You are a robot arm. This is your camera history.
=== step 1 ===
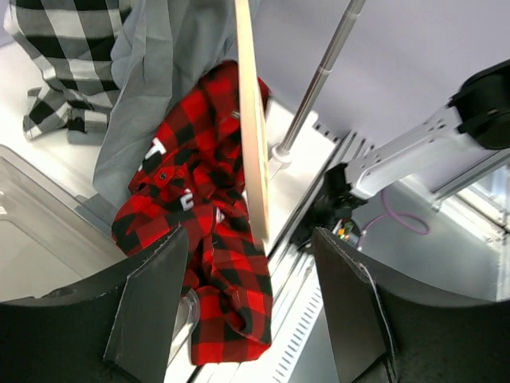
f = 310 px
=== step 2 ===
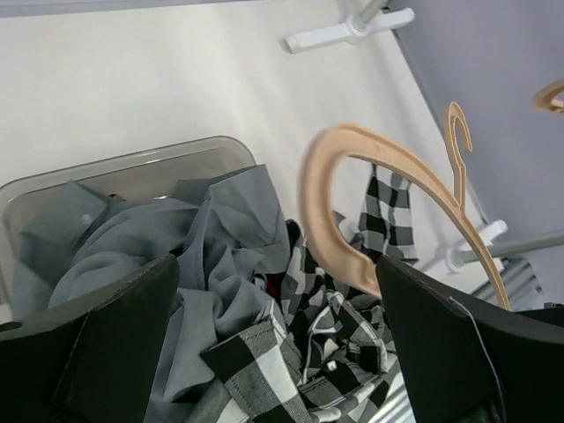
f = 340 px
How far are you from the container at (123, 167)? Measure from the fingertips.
35.1 cm.
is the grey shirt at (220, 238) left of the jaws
Yep.
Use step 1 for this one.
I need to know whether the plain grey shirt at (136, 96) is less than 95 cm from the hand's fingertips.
Yep.
